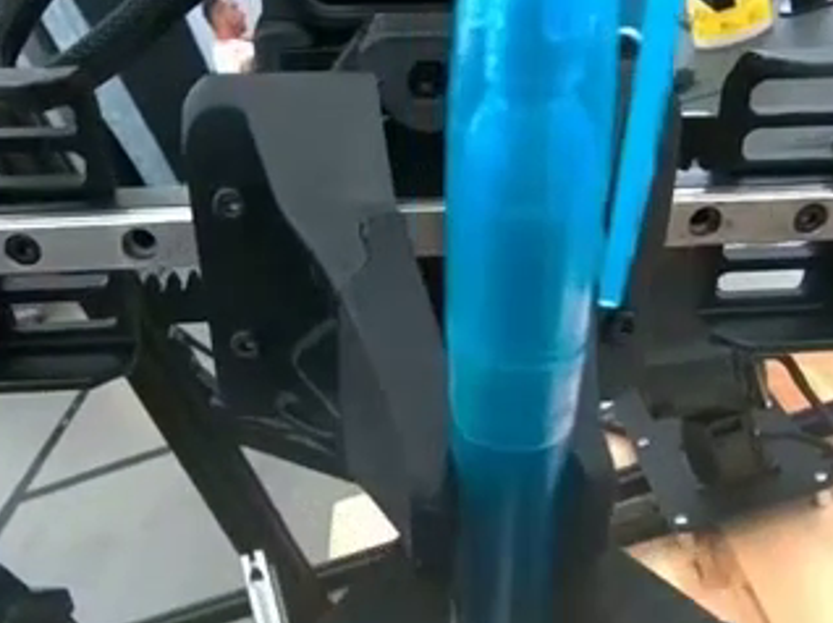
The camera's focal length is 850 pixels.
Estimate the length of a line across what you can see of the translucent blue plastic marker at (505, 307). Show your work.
True size ≈ 1.3 cm
Edge pixels: (445, 304), (592, 312)
Size in pixels = √((592 - 445)² + (312 - 304)²) = 147 px
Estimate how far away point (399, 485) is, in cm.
9.5
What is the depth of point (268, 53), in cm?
15.0
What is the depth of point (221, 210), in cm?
13.0
